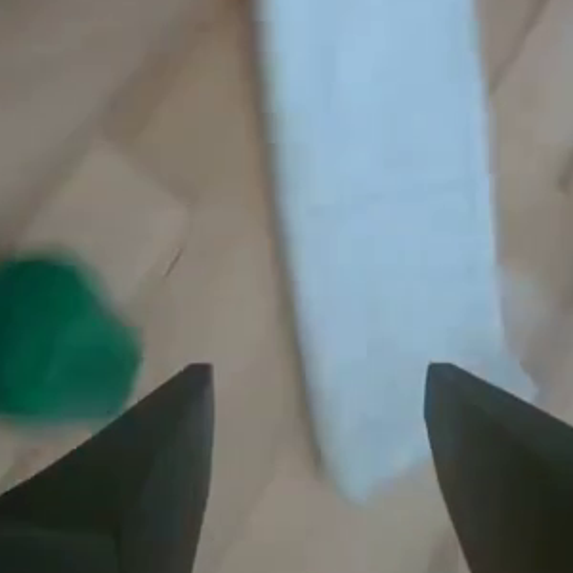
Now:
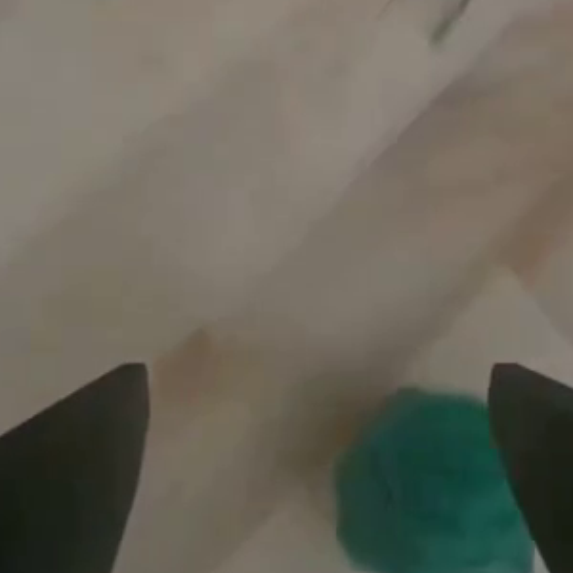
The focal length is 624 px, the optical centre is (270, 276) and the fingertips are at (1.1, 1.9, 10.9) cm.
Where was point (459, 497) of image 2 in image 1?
[51, 327]
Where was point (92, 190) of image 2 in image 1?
out of view
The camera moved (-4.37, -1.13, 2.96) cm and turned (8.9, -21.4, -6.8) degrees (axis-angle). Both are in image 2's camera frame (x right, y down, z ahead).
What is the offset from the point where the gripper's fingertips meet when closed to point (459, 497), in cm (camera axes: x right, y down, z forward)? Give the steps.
Match in image 1: (51, 327)
Lens distortion: small
Without the rotation = (51, 327) rotated by (-8.9, 21.4, 6.8) degrees = (280, 410)
Disparity in x = 280 − 459 = -179 px
Pixels from centre = 280 − 270 = 10 px
Depth = (focal length × move right − pixels from centre × move ahead) ÷ disparity = (624 × (-4.37) − 10 × 2.96) ÷ (-179) = (-2726.88 − 29.6) ÷ (-179) = -2756.48 ÷ (-179) = 15.4 cm
Right of the camera = (x − centre x) × depth ÷ focal length = (459 − 270) × 15.4 ÷ 624 = 4.7 cm
Down from the camera = (y − centre y) × depth ÷ focal length = (497 − 276) × 15.4 ÷ 624 = 5.5 cm
From the fingertips = (right, down, depth) − fingertips = (4.7, 5.5, 15.4) − (1.1, 1.9, 10.9) = (3.6, 3.6, 4.5) cm
Between the fingers? no
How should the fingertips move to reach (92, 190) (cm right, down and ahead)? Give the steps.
Match in image 1: out of view, so can't triangulate
Estimated depth ≈ 16.4 cm
Right of the camera = (x − centre x) × depth ÷ focal length = (92 − 270) × 16.4 ÷ 624 = -4.7 cm
Down from the camera = (y − centre y) × depth ÷ focal length = (190 − 276) × 16.4 ÷ 624 = -2.3 cm
From the fingertips = (right, down, depth) − fingertips = (-4.7, -2.3, 16.4) − (1.1, 1.9, 10.9) = (-5.8, -4.2, 5.5) cm
Between the fingers? no
